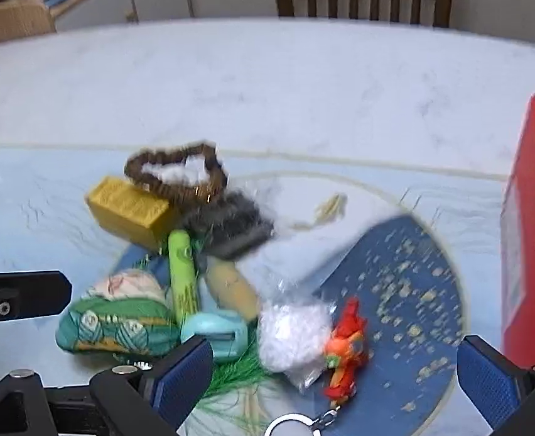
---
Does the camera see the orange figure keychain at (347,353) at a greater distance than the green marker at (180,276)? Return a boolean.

false

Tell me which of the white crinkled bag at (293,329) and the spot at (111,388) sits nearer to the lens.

the spot at (111,388)

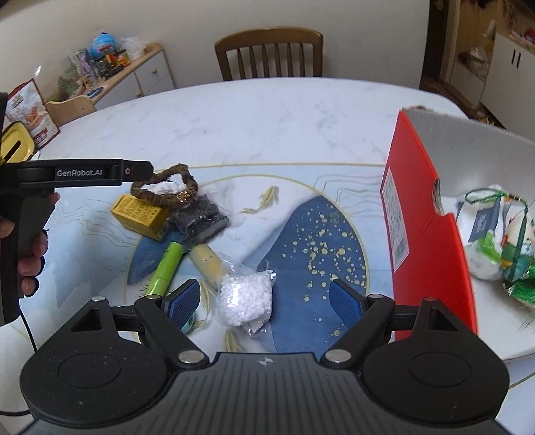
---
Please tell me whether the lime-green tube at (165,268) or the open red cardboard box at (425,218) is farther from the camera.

the lime-green tube

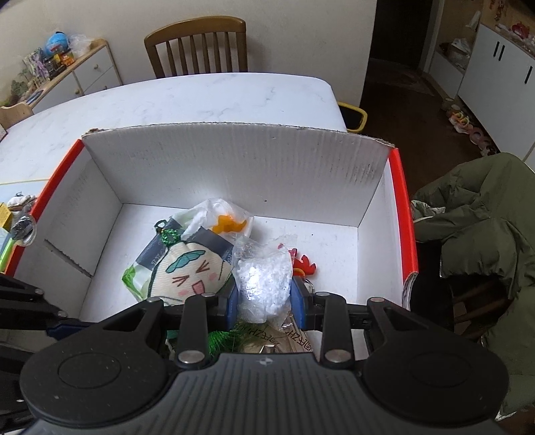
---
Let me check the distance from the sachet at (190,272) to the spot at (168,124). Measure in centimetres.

11.3 cm

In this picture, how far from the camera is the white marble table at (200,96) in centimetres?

39.4 cm

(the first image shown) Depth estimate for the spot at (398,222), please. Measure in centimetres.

33.4 cm

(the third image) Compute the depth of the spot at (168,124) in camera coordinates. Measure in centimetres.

17.3 cm

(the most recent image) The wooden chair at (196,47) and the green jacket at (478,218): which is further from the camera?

the wooden chair

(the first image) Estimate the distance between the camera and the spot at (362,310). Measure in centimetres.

28.5 cm

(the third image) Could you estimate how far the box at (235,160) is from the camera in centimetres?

19.4 cm

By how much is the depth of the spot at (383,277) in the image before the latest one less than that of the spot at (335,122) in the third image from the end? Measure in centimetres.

22.3 cm

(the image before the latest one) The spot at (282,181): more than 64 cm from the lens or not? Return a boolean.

false

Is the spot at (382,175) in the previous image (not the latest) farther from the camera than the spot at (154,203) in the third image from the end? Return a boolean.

false

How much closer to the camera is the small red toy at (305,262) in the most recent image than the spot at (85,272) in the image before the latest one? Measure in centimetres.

3.5 cm

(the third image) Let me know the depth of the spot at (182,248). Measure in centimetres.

15.6 cm

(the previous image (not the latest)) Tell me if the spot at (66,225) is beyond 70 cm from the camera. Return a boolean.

false

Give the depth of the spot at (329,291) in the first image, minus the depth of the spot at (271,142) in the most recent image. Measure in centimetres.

12.5 cm

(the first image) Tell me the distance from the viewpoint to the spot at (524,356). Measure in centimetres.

19.6 cm

